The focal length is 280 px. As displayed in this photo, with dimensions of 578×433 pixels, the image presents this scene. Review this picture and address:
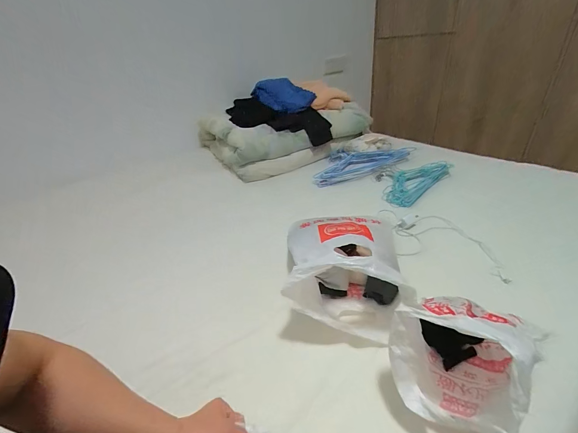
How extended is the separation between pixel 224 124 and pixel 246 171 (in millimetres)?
211

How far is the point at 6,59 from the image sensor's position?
679 millimetres

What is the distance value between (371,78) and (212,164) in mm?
1537

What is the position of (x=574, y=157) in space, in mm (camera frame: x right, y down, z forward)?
(1558, -326, 1541)

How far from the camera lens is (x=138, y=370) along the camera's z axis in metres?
0.49

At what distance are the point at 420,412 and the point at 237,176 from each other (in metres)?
0.92

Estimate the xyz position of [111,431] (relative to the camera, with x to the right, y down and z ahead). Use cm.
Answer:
(-18.9, 22.9, 30.1)

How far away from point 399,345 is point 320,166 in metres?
0.88

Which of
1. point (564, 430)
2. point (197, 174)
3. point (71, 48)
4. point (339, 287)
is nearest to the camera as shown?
point (564, 430)

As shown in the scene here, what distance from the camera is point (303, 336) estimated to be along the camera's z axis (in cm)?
54.2

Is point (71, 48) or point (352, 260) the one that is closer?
point (352, 260)

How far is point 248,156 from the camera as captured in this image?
108.0 cm

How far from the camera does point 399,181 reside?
0.97 meters

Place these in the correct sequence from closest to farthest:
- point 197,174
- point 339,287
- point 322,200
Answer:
point 339,287
point 322,200
point 197,174

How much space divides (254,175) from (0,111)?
76.7 centimetres

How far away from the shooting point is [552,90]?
146.9 cm

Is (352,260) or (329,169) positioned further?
(329,169)

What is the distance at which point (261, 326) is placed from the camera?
0.56 m

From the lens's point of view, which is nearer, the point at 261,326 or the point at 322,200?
the point at 261,326

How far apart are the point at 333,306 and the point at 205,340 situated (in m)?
0.26

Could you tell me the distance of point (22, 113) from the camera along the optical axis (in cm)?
85.0

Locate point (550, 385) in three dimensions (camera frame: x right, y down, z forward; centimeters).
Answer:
(40.0, 25.9, 42.8)

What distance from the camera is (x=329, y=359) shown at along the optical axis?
1.653 ft
